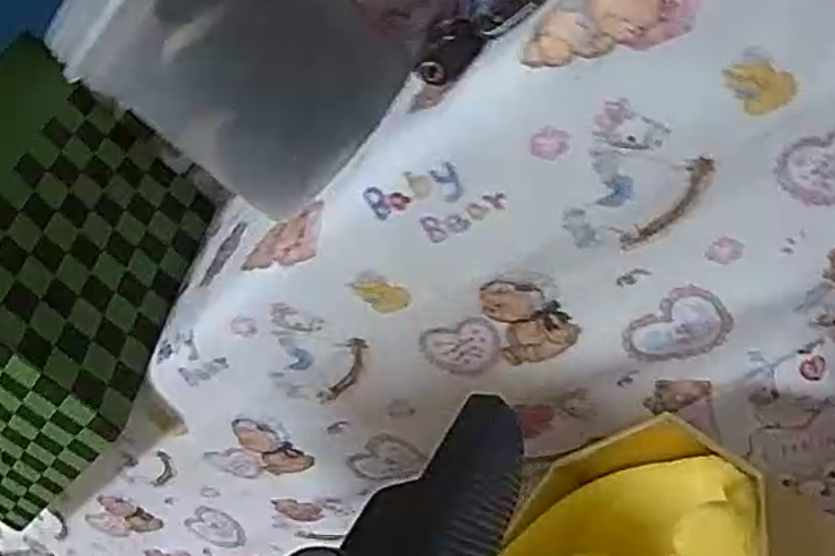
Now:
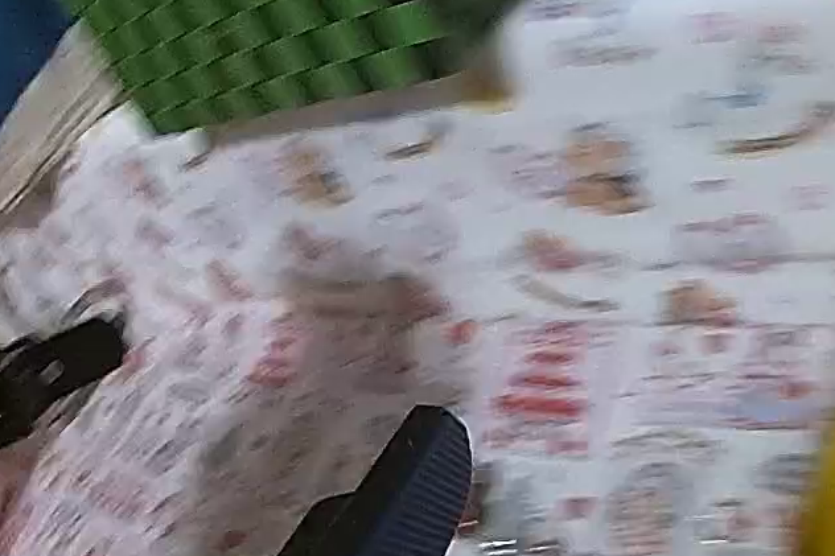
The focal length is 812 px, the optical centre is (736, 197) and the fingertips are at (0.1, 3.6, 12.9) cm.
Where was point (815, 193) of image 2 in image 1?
[405, 402]
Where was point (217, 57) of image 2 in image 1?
[9, 467]
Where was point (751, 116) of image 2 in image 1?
[316, 372]
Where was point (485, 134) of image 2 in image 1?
[191, 449]
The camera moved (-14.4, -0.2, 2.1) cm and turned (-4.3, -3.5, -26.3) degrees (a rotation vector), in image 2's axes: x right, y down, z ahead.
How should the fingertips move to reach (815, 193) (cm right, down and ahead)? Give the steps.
In image 1: (405, 402)
Lens distortion: too large to triangulate
Depth ≈ 25.6 cm
Right of the camera = (x - centre x) × depth / focal length = (815 - 736) × 25.6 / 812 = 2.5 cm
Down from the camera = (y - centre y) × depth / focal length = (193 - 197) × 25.6 / 812 = -0.1 cm
Offset = (right, down, depth) - fingertips = (2.5, -0.1, 25.6) - (0.1, 3.6, 12.9) = (2.4, -3.7, 12.7) cm
Would closing now pinch that exact spot? no
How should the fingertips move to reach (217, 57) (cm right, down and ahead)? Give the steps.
In image 1: (9, 467)
Lens distortion: too large to triangulate
Depth ≈ 23.7 cm
Right of the camera ≈ -18.0 cm
Down from the camera ≈ -4.9 cm
Offset = (right, down, depth) - fingertips = (-18.0, -4.9, 23.7) - (0.1, 3.6, 12.9) = (-18.1, -8.5, 10.8) cm
Would closing now pinch that exact spot? no
